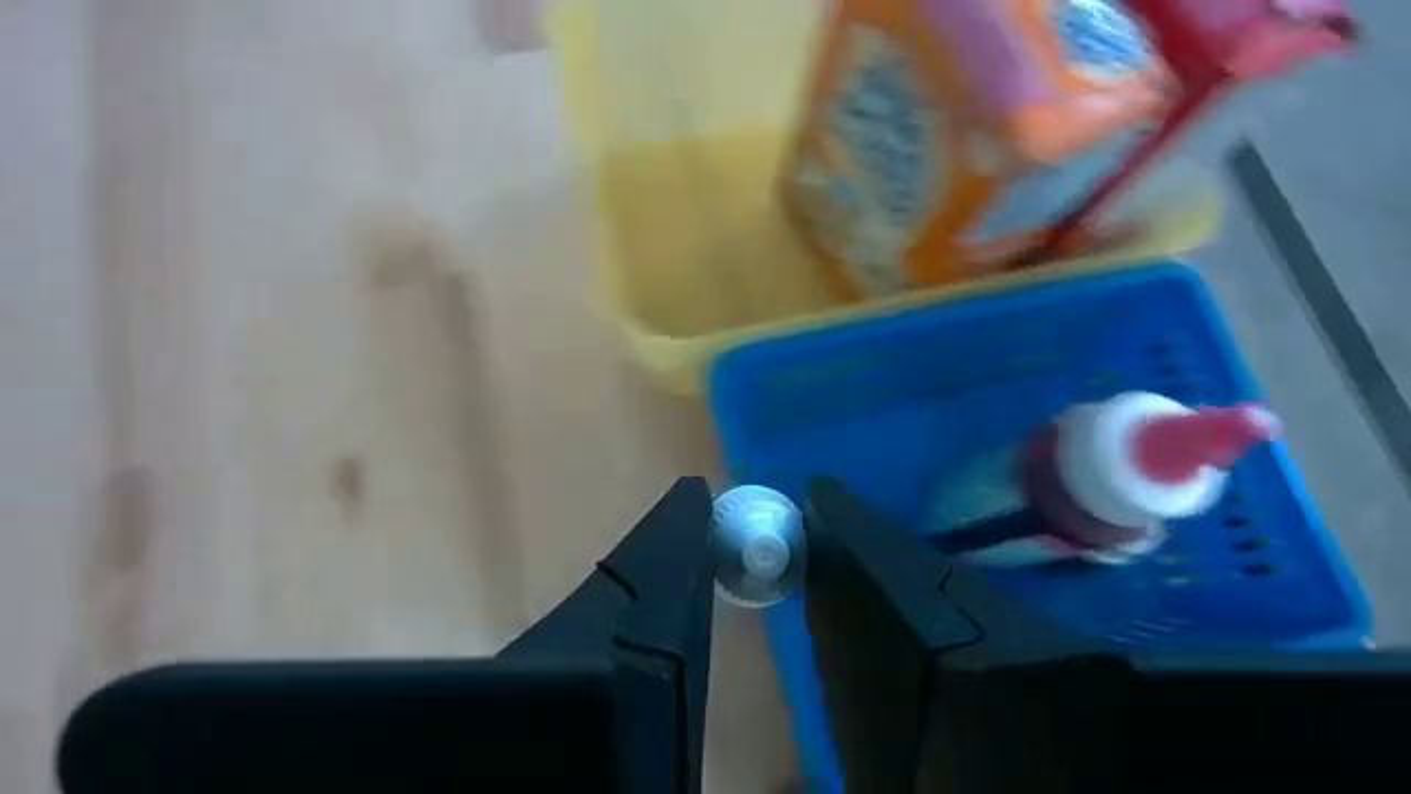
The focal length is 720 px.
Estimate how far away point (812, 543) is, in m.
0.093
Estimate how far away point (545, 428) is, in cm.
24.2
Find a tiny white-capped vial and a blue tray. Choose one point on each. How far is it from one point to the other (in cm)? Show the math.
Tiny white-capped vial: at (752, 543), depth ≈ 9.3 cm
Blue tray: at (1235, 578), depth ≈ 20.9 cm
Offset in the image plane ≈ 15.4 cm
Depth offset = 20.9 − 9.3 = 11.6 cm
Straight-line distance = √(offset in the image plane² + depth offset²) = √(15.4² + 11.6²) = 19.3 cm
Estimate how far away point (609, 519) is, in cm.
23.4
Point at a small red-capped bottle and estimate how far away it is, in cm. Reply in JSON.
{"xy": [1125, 459], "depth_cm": 14.9}
